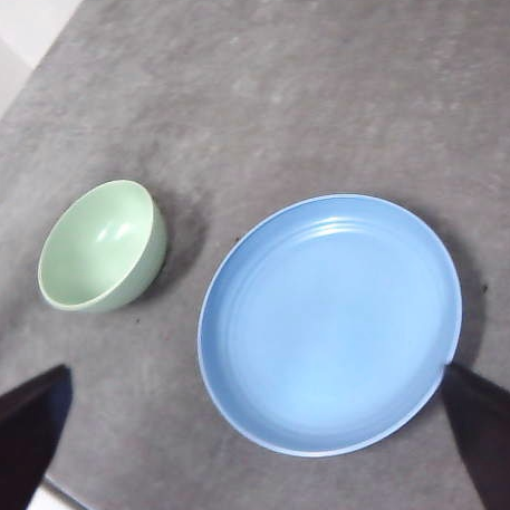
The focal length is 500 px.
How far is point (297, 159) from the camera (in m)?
0.472
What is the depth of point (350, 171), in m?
0.438
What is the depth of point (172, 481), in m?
0.381
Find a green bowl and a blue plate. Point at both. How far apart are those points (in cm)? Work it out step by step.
Green bowl: at (104, 244), depth ≈ 54.4 cm
Blue plate: at (328, 323), depth ≈ 37.8 cm
Offset across the image ≈ 22.8 cm
Depth offset = 54.4 − 37.8 = 16.6 cm
Distance = √(offset across the image² + depth offset²) = √(22.8² + 16.6²) = 28.2 cm
